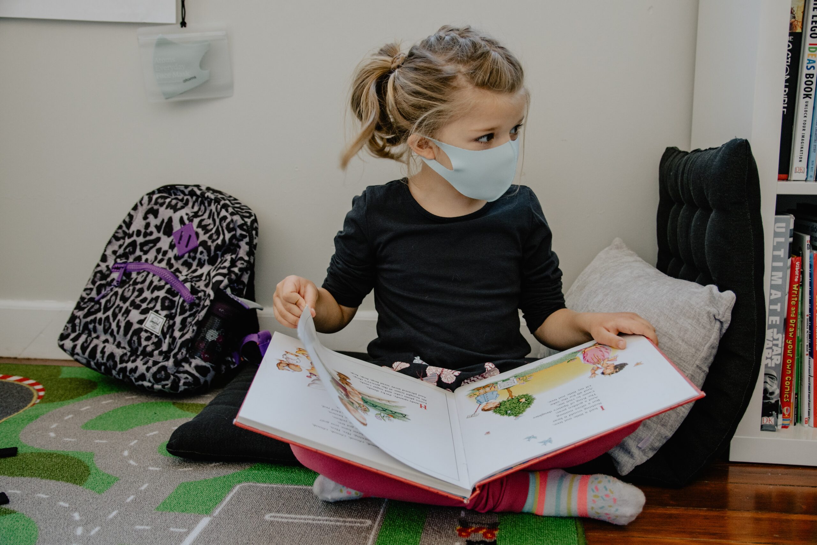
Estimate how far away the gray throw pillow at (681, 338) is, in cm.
83.9
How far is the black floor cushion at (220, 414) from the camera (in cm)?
90.6
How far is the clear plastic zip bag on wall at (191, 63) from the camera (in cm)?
128.0
